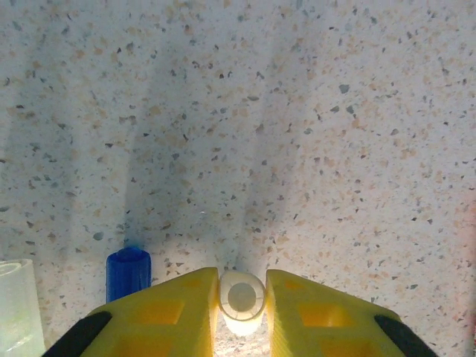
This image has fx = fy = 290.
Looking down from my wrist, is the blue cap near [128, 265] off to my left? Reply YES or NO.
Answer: YES
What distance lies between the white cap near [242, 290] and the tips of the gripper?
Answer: Distance from the fingertips to the white cap near [242, 290]: 2 millimetres.
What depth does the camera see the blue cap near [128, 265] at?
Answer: From where the picture was taken, the blue cap near [128, 265] is about 98 millimetres away.
